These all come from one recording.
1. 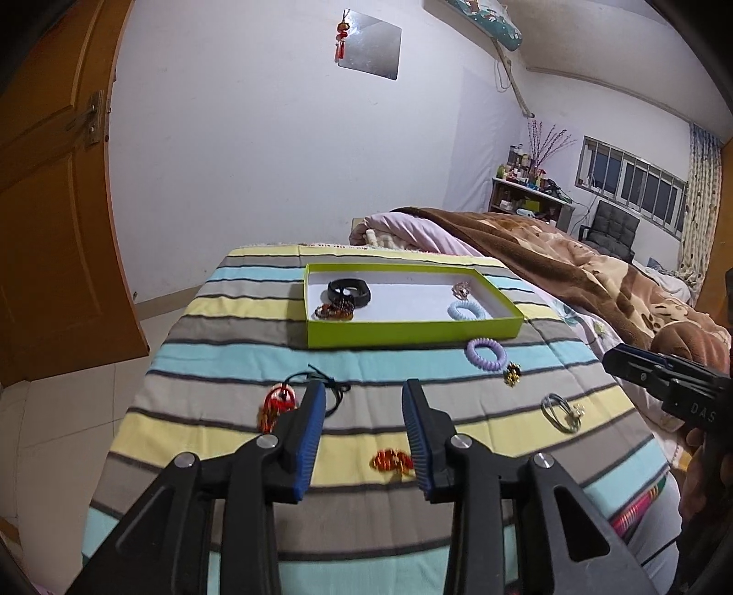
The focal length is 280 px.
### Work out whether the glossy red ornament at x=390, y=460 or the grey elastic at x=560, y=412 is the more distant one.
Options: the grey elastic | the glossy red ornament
the grey elastic

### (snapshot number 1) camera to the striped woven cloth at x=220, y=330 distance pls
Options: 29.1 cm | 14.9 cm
29.1 cm

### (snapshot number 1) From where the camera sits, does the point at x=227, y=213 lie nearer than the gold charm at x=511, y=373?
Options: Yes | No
No

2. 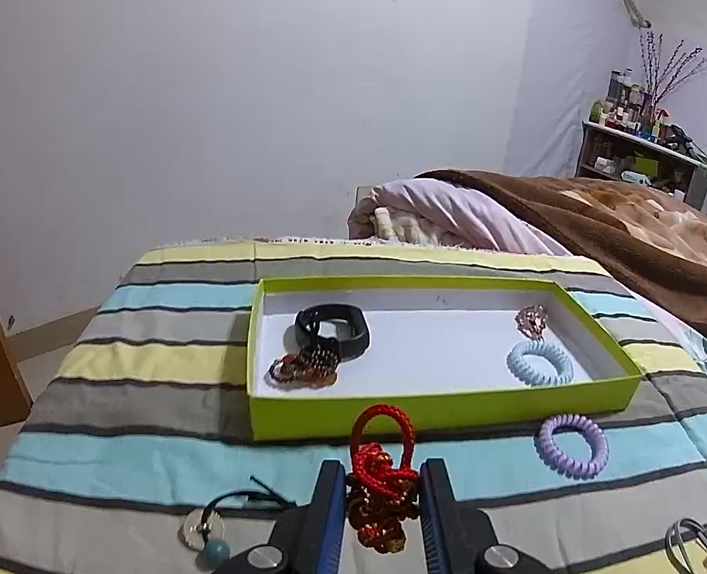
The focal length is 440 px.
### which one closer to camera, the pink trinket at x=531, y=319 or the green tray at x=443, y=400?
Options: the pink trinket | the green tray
the green tray

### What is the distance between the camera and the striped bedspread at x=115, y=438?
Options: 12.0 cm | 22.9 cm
22.9 cm

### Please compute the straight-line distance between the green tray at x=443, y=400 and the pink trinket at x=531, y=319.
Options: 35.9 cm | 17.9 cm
17.9 cm

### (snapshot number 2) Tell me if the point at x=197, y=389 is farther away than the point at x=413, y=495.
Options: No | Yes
Yes

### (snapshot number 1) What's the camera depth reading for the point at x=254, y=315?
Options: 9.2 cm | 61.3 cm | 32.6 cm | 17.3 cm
32.6 cm

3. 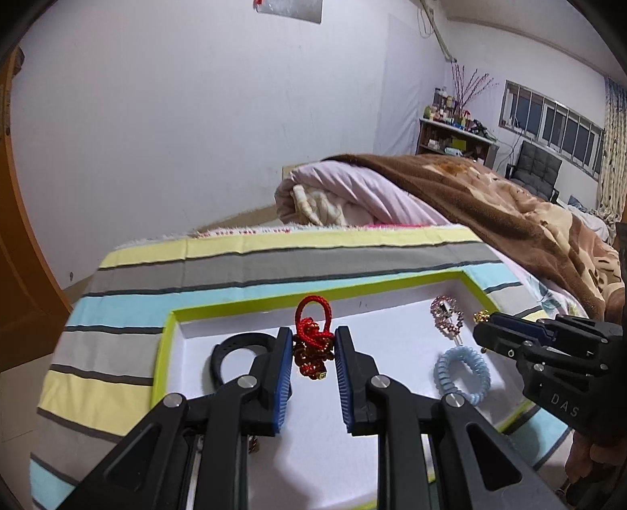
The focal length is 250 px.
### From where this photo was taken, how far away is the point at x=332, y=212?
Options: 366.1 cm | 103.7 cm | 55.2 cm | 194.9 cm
55.2 cm

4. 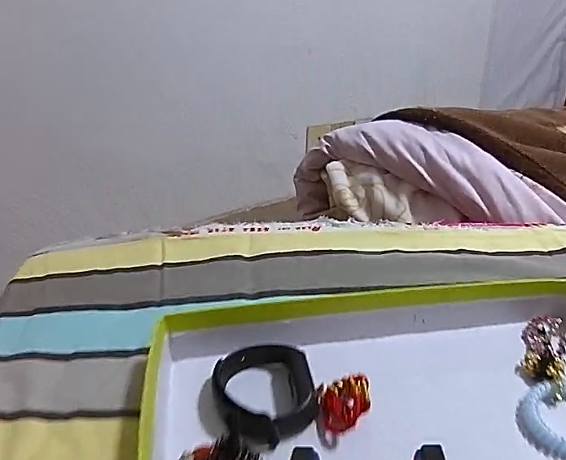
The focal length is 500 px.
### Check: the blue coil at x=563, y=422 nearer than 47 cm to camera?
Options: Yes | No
Yes

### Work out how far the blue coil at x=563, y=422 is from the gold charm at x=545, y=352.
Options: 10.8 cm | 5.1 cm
5.1 cm

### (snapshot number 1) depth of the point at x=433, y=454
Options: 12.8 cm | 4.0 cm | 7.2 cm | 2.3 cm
7.2 cm

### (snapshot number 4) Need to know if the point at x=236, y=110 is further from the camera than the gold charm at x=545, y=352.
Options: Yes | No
Yes

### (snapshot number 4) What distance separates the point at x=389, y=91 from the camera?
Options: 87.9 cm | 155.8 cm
155.8 cm

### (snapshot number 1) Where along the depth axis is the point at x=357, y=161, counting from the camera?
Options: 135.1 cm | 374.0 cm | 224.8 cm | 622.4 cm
135.1 cm

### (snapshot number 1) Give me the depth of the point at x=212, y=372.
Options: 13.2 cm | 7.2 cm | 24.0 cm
24.0 cm

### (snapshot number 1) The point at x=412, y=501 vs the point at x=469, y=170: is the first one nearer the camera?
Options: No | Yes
Yes

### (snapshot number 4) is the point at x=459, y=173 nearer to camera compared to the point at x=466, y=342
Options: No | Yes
No

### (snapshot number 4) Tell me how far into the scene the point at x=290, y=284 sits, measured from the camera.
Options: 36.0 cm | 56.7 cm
36.0 cm

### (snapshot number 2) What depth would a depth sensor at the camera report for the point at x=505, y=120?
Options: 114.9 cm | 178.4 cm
178.4 cm

